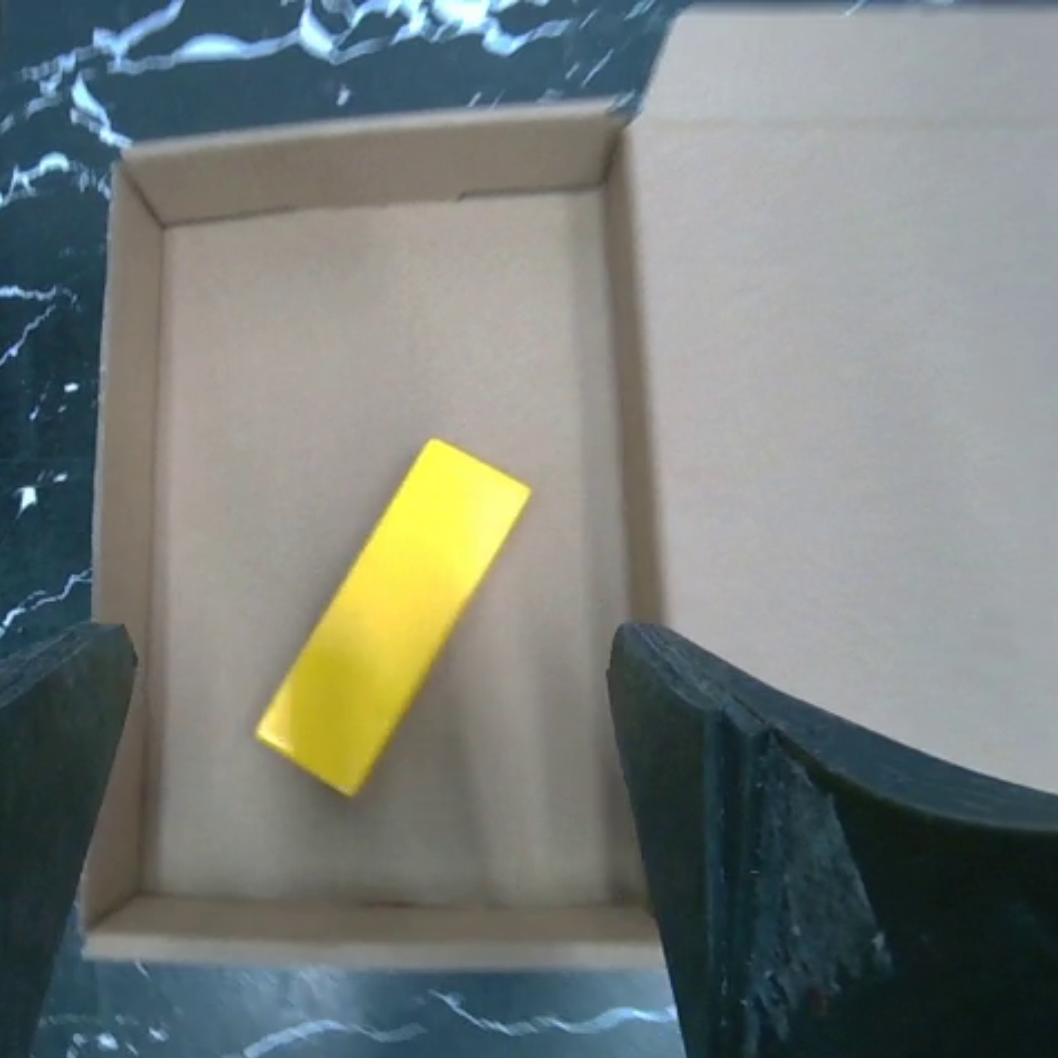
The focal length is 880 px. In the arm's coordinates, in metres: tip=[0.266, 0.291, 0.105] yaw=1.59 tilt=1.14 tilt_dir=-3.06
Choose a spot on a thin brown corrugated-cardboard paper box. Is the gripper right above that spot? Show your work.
Thin brown corrugated-cardboard paper box: pixel (733, 317)
Going straight down, the gripper lands at: (405, 679)
Gap right in the image ~ 0.082 m
Gap up in the image ~ 0.083 m
Image right, in the arm's axes = (cos(yaw), sin(yaw)) = (cos(1.59), sin(1.59)) = (-0.019, 1.000)
Image up, in the arm's axes = (-sin(yaw), cos(yaw)) = (-1.000, -0.019)
Move = gap right * image right + gap up * image up = 0.082 * (-0.019, 1.000) + 0.083 * (-1.000, -0.019) = (-0.085, 0.080) m
New position = tip + move = (0.266, 0.291) + (-0.085, 0.080) = (0.181, 0.371) m
Length of the move = sqrt((-0.085)**2 + 0.080**2) = 0.117 m
Lined up (within 0.02 m)? 0.117 >= 0.02, so no
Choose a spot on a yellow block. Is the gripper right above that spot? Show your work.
Yellow block: pixel (357, 673)
Going straight down, the gripper lands at: (405, 679)
Gap right in the image ~ -0.011 m
Gap up in the image ~ 0.001 m
Image right, in the arm's axes = (cos(yaw), sin(yaw)) = (cos(1.59), sin(1.59)) = (-0.019, 1.000)
Image up, in the arm's axes = (-sin(yaw), cos(yaw)) = (-1.000, -0.019)
Move = gap right * image right + gap up * image up = -0.011 * (-0.019, 1.000) + 0.001 * (-1.000, -0.019) = (-0.001, -0.011) m
New position = tip + move = (0.266, 0.291) + (-0.001, -0.011) = (0.265, 0.280) m
Length of the move = sqrt((-0.001)**2 + (-0.011)**2) = 0.011 m
Lined up (within 0.02 m)? 0.011 < 0.02, so yes
